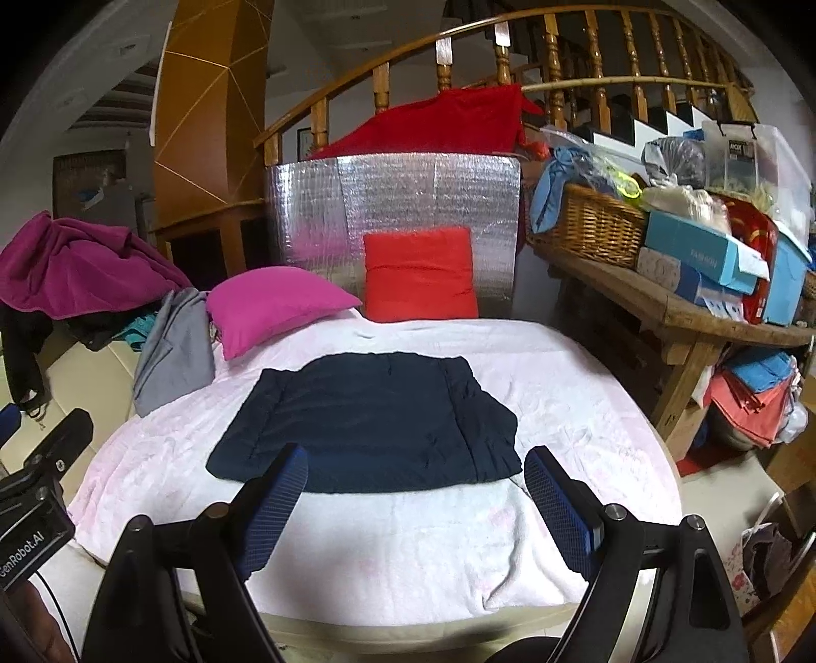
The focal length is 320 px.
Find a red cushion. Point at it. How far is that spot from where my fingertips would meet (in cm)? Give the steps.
Where the fingertips would meet: at (414, 443), depth ≈ 12.9 cm
Red cushion: at (417, 275), depth ≈ 113.1 cm
Ahead = object depth - fingertip depth = 113.1 - 12.9 = 100.2 cm
Right of the fingertips ≈ 2.0 cm
Down from the fingertips ≈ -33.8 cm
Straight-line distance = sqrt(ahead^2 + right^2 + down^2) = sqrt(100.2^2 + 2.0^2 + (-33.8)^2) = 105.8 cm
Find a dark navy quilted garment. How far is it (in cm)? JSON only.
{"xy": [395, 422], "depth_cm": 51.0}
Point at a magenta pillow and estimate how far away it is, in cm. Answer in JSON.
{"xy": [259, 305], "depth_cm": 76.2}
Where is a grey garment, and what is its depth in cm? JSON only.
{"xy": [177, 364], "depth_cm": 70.2}
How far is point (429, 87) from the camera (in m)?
2.98
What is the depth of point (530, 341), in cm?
90.6
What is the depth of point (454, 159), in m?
1.04
